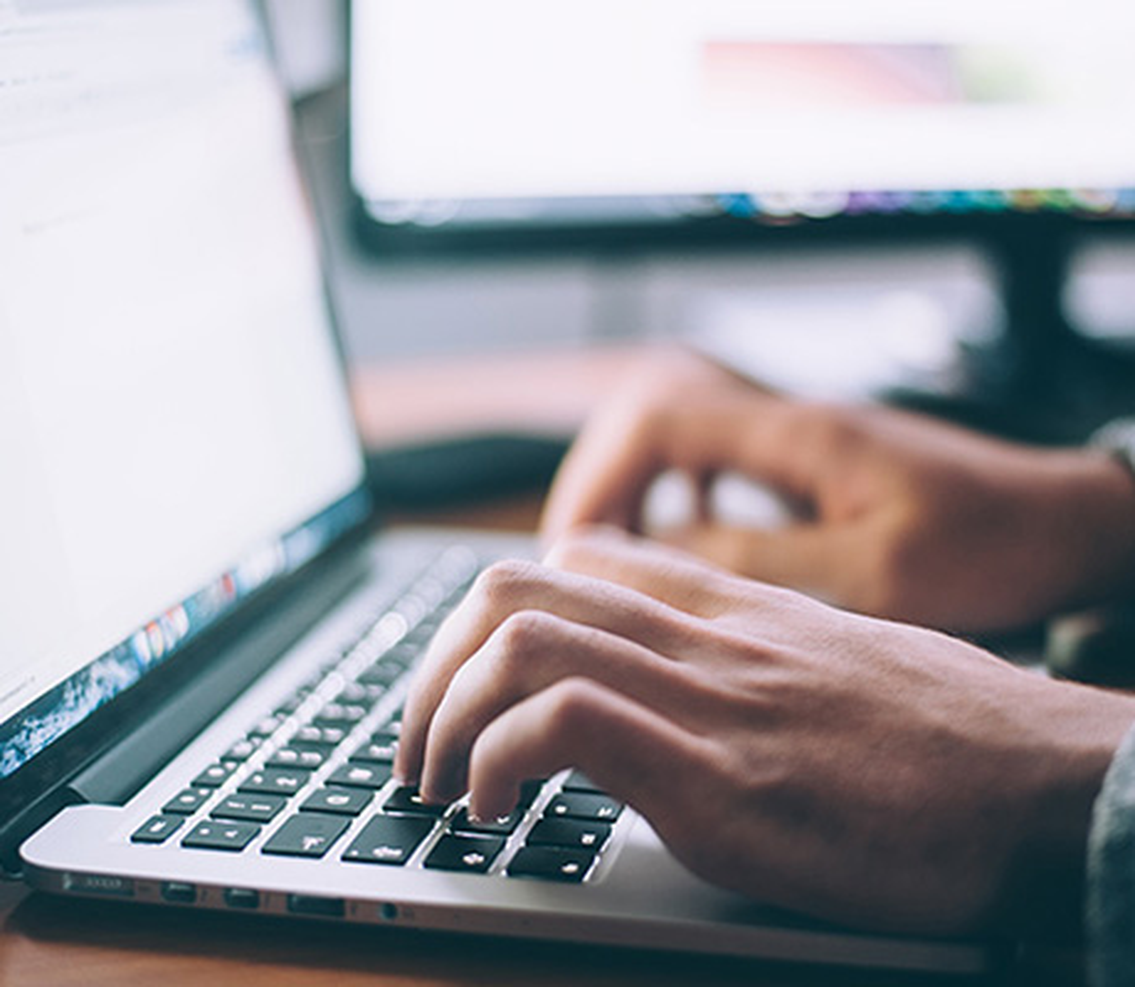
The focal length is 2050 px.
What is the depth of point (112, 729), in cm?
54.1
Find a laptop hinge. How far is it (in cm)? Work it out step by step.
Pixel: (213, 689)
Endpoints: (85, 800), (363, 556)
Size in pixels = √((363 − 85)² + (800 − 556)²) = 370 px
Real size ≈ 10.4 cm
Distance = focal length × real size / size in pixels = 2050 × 10.4 / 370 = 57.6 cm
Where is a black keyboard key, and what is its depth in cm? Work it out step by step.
Pixel: (388, 840)
Endpoints: (344, 857), (433, 825)
Size in pixels = √((433 − 344)² + (857 − 825)²) = 95 px
Real size ≈ 2.3 cm
Distance = focal length × real size / size in pixels = 2050 × 2.3 / 95 = 49.6 cm
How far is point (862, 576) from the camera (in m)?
0.665
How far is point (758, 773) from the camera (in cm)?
46.3
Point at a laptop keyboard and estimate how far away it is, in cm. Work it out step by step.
Pixel: (354, 783)
Endpoints: (206, 768), (620, 808)
Size in pixels = √((620 − 206)² + (808 − 768)²) = 416 px
Real size ≈ 10.4 cm
Distance = focal length × real size / size in pixels = 2050 × 10.4 / 416 = 51.2 cm
